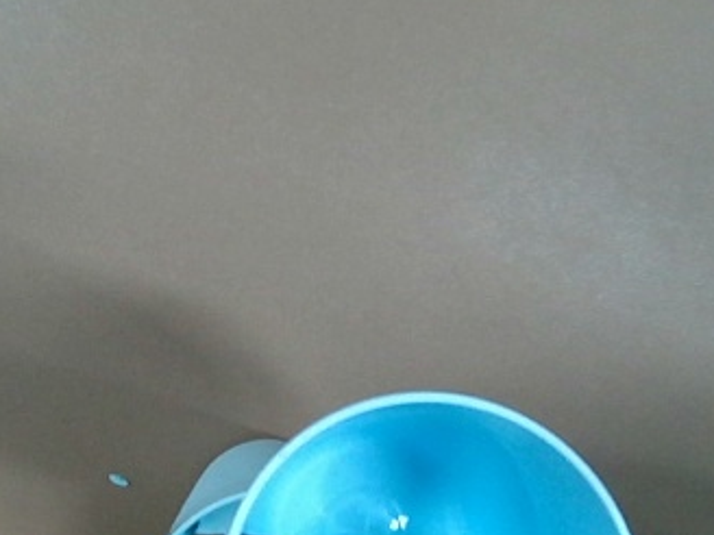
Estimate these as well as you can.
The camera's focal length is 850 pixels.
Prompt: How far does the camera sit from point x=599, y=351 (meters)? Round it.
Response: 0.32 m.

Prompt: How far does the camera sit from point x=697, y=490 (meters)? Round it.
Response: 0.33 m.

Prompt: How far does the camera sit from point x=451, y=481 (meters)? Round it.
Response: 0.21 m.

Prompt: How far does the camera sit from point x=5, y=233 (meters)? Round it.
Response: 0.29 m.

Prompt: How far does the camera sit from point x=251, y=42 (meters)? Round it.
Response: 0.30 m.

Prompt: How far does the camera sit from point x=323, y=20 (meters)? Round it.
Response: 0.30 m.

